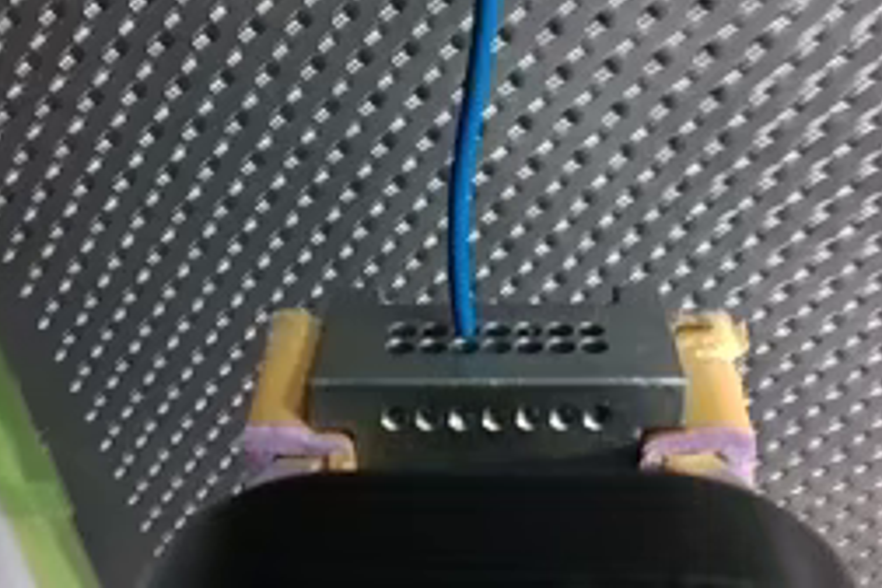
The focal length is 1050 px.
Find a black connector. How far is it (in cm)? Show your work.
Position in the image: (477, 362)
Edges: (309, 385), (680, 376)
Size in pixels = sqrt((680 - 309)**2 + (385 - 376)**2) = 371 px
Actual size ~ 4.0 cm
Depth = focal length * actual size / size in pixels = 1050 * 4.0 / 371 = 11.3 cm
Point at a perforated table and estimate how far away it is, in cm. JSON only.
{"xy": [880, 12], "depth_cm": 40.6}
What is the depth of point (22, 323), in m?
0.52
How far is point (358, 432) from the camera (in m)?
0.12
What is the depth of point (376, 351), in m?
0.12
